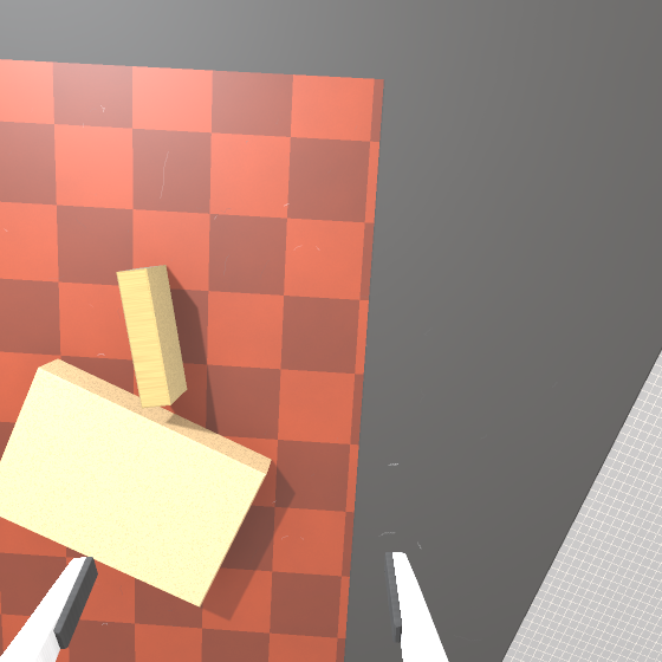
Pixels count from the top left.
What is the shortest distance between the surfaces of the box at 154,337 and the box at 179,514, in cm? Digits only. 0.8
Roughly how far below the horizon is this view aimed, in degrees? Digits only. 80
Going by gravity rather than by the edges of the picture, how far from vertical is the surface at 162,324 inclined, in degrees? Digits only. 1
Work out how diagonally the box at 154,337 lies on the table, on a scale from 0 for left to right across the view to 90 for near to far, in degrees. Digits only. 83
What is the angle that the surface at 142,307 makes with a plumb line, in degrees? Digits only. 90
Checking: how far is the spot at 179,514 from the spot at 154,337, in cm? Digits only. 9.6
